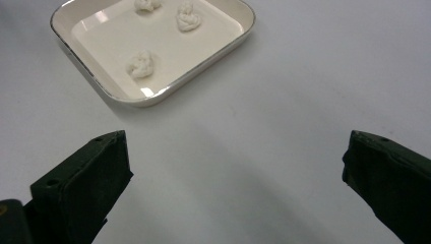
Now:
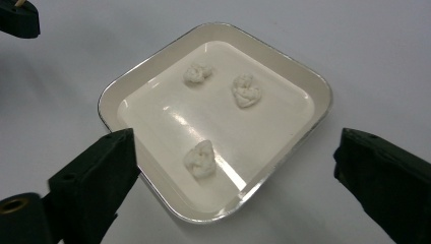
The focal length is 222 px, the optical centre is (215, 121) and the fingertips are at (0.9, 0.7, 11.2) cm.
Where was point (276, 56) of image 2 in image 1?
out of view
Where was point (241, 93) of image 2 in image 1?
[182, 17]
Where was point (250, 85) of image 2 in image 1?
[191, 13]
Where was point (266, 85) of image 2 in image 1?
[207, 17]
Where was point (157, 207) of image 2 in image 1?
[99, 100]
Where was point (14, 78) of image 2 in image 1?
out of view
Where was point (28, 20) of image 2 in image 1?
out of view
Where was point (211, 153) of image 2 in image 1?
[149, 58]
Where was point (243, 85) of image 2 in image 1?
[184, 12]
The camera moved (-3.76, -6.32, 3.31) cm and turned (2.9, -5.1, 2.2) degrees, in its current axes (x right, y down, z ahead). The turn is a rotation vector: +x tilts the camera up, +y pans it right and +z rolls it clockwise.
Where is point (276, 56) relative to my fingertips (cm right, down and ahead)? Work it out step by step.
Same point in image 1: out of view, so can't triangulate
Estimated depth ≈ 19.4 cm
Right of the camera = (x - centre x) × depth / focal length = (276 - 215) × 19.4 / 222 = 5.3 cm
Down from the camera = (y - centre y) × depth / focal length = (56 - 121) × 19.4 / 222 = -5.7 cm
Offset = (right, down, depth) - fingertips = (5.3, -5.7, 19.4) - (0.9, 0.7, 11.2) = (4.4, -6.4, 8.2) cm
Between the fingers? no
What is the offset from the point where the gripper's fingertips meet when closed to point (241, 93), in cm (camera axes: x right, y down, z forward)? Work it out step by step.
Same point in image 1: (182, 17)
Lens distortion: small
Corrected for the turn = (182, 17) rotated by (-2.9, 5.1, -2.2) degrees = (199, 32)
Parallax in y = 32 - 93 = -61 px
Pixels from centre = 32 - 121 = -89 px
Depth = (focal length × move down - pixels from centre × move ahead) / parallax = (222 × (-6.32) - (-89) × 3.31) / (-61) = (-1403.04 - (-294.59)) / (-61) = -1108.45 / (-61) = 18.2 cm
Right of the camera = (x - centre x) × depth / focal length = (241 - 215) × 18.2 / 222 = 2.1 cm
Down from the camera = (y - centre y) × depth / focal length = (93 - 121) × 18.2 / 222 = -2.3 cm
Offset = (right, down, depth) - fingertips = (2.1, -2.3, 18.2) - (0.9, 0.7, 11.2) = (1.2, -3.0, 7.0) cm
Between the fingers? no
